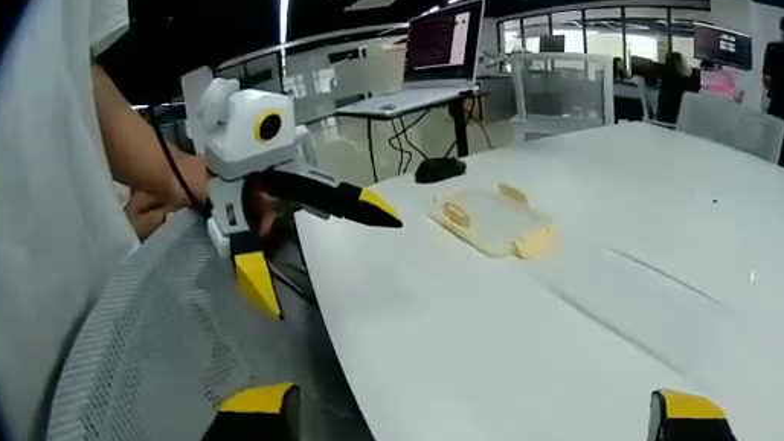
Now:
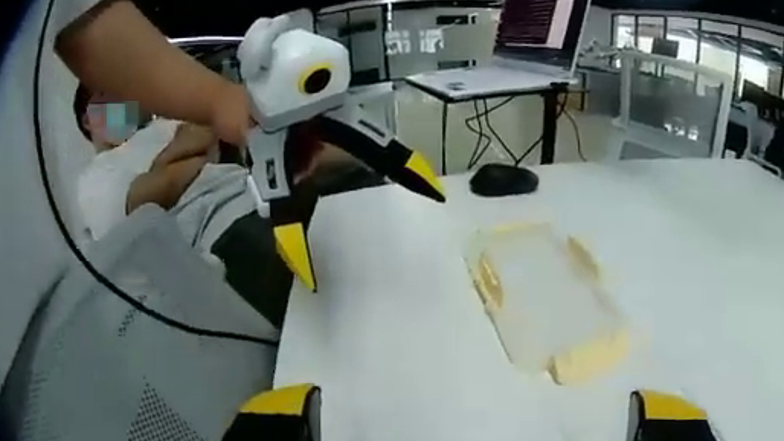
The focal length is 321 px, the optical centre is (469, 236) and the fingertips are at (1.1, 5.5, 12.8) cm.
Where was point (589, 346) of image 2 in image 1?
[535, 234]
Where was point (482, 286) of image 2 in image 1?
[450, 223]
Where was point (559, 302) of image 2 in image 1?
[505, 222]
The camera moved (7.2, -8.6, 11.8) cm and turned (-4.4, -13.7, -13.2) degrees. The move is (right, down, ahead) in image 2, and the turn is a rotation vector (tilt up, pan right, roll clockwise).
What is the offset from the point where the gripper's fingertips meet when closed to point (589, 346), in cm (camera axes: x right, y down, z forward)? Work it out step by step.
Same point in image 1: (535, 234)
Lens distortion: too large to triangulate
Estimated depth: about 22.3 cm
Right of the camera: about 9.2 cm
Down from the camera: about 8.4 cm
Offset = (right, down, depth) - fingertips = (9.2, 8.4, 22.3) - (1.1, 5.5, 12.8) = (8.1, 2.9, 9.5) cm
Would the fingertips close on that exact spot? no
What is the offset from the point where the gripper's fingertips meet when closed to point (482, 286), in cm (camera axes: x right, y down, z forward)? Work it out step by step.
Same point in image 1: (450, 223)
Lens distortion: small
Without the rotation = (450, 223) rotated by (4.4, 13.7, 13.2) degrees = (533, 203)
Shift in y = 203 - 286 = -83 px
Pixels from centre = 203 - 236 = -33 px
Depth = (focal length * move down - pixels from centre * move ahead) / shift = (321 * (-8.6) - (-33) * 11.8) / (-83) = (-2760.6 - (-389.4)) / (-83) = -2371.2 / (-83) = 28.6 cm
Right of the camera = (x - centre x) * depth / focal length = (482 - 469) * 28.6 / 321 = 1.2 cm
Down from the camera = (y - centre y) * depth / focal length = (286 - 236) * 28.6 / 321 = 4.5 cm
Offset = (right, down, depth) - fingertips = (1.2, 4.5, 28.6) - (1.1, 5.5, 12.8) = (0.1, -1.0, 15.8) cm
Would the fingertips close on that exact spot? no
